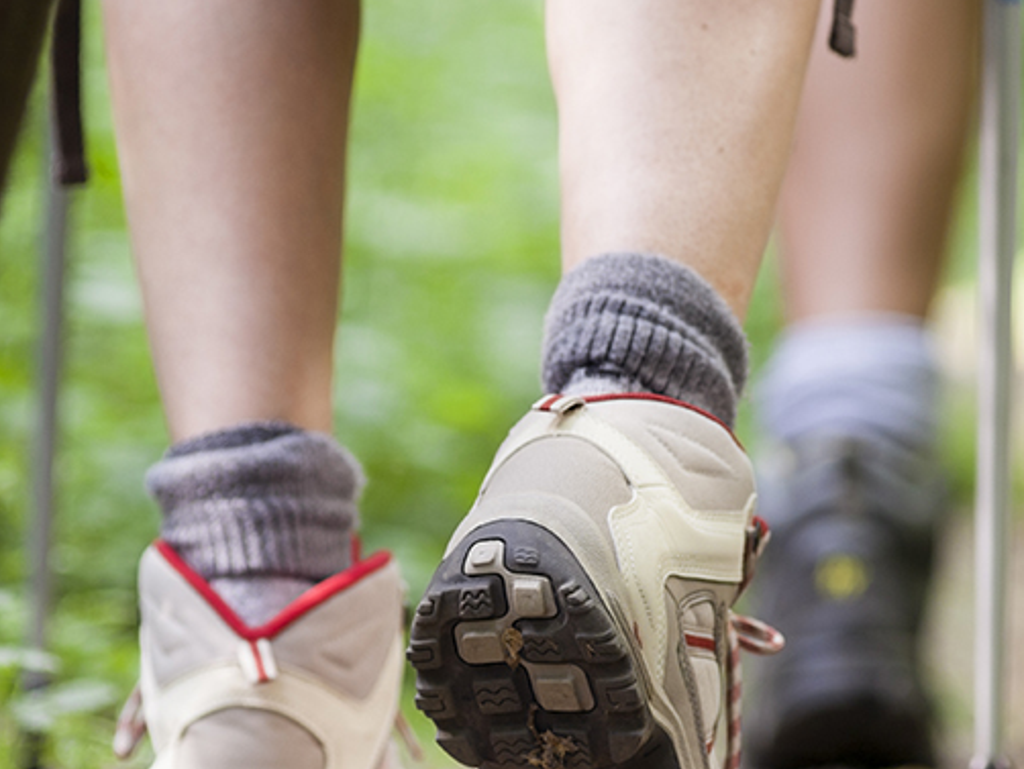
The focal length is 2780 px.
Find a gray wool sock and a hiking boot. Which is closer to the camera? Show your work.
Gray wool sock: pixel (260, 510), depth ≈ 120.8 cm
Hiking boot: pixel (598, 704), depth ≈ 98.5 cm
Depths: 98.5 < 120.8
Answer: hiking boot
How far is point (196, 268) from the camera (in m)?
1.213
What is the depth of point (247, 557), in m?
1.209
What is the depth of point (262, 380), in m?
1.225
